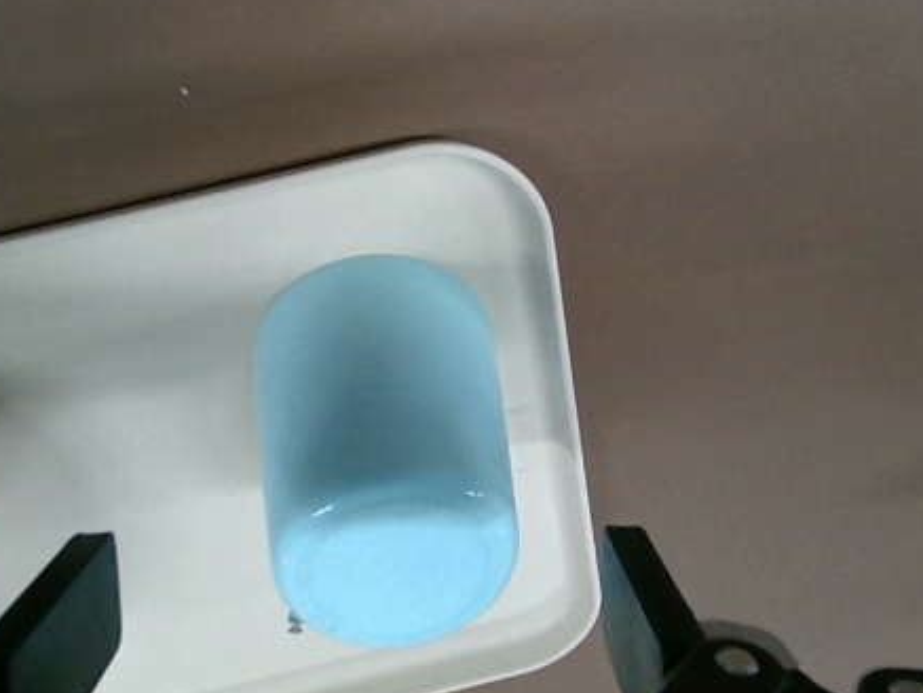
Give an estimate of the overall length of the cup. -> 4.0 inches
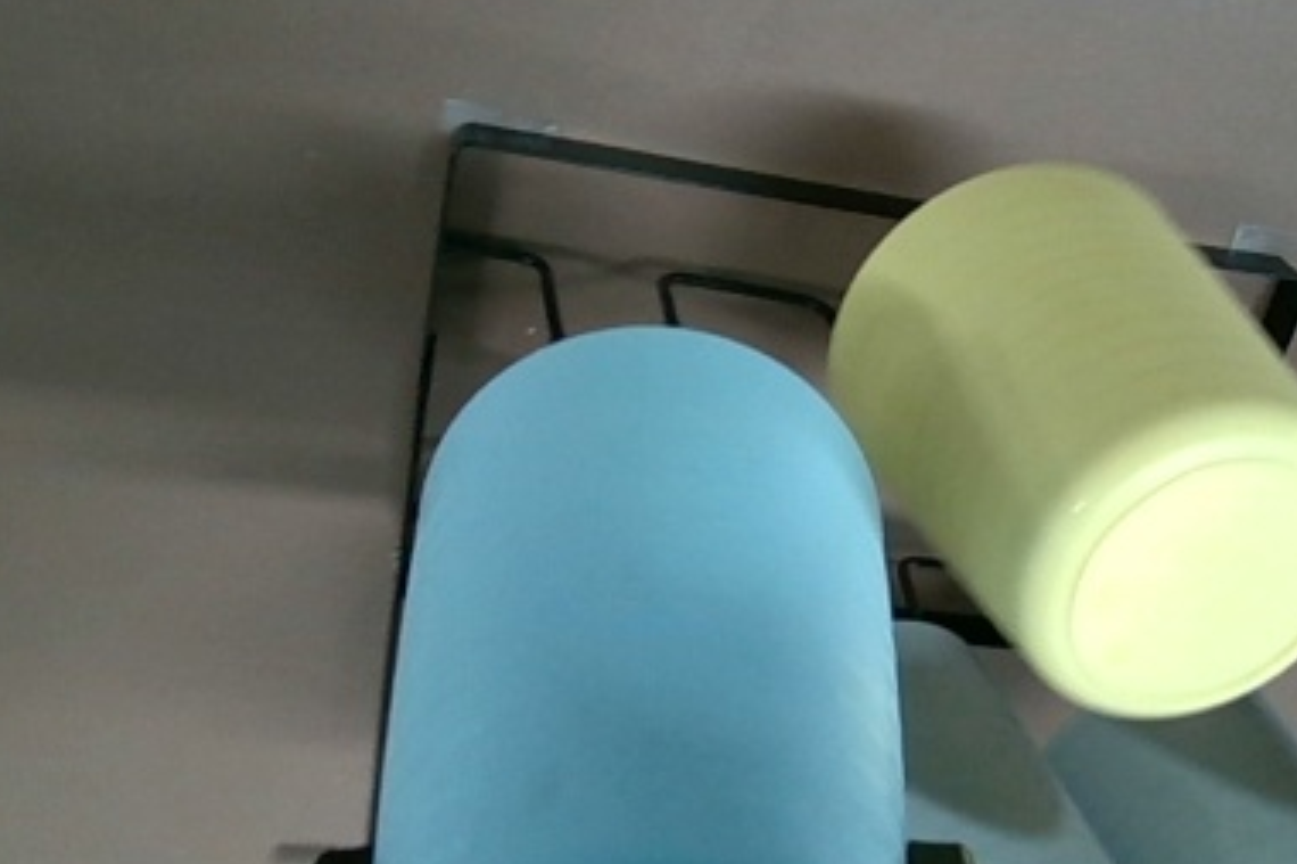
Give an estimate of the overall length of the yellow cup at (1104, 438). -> 3.9 inches
